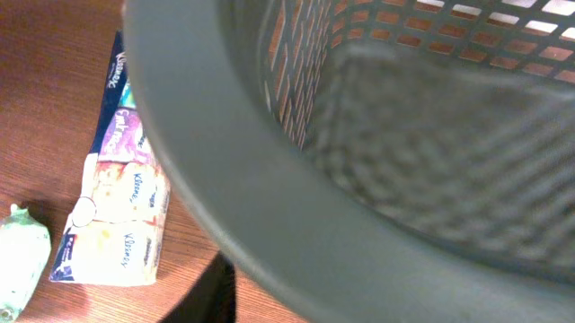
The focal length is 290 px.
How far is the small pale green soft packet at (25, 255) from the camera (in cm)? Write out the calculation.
Physical span ≈ 9.0 cm
Opposite edges: (25, 209), (25, 305)
Apparent span = 305 - 209 = 96 px
Depth = focal length * physical span / apparent span = 290 * 9.0 / 96 = 27.2 cm
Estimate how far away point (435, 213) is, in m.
0.295
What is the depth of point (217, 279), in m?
0.072
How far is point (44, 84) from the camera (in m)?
0.362
